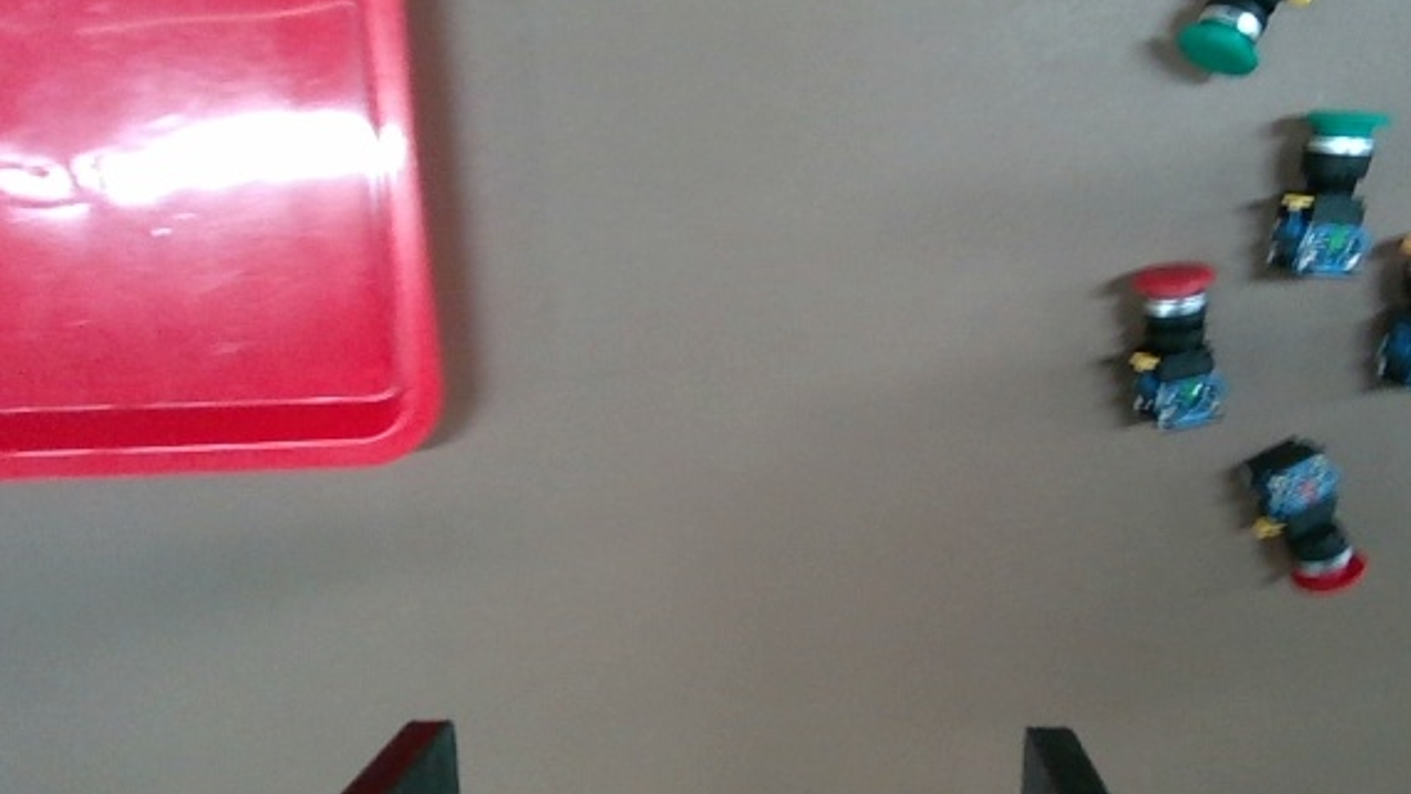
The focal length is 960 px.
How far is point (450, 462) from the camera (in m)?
0.469
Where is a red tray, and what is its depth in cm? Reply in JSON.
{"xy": [216, 266], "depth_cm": 43.3}
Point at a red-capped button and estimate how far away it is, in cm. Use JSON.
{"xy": [1186, 279], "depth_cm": 46.0}
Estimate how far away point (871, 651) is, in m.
0.522
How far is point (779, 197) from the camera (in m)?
0.455
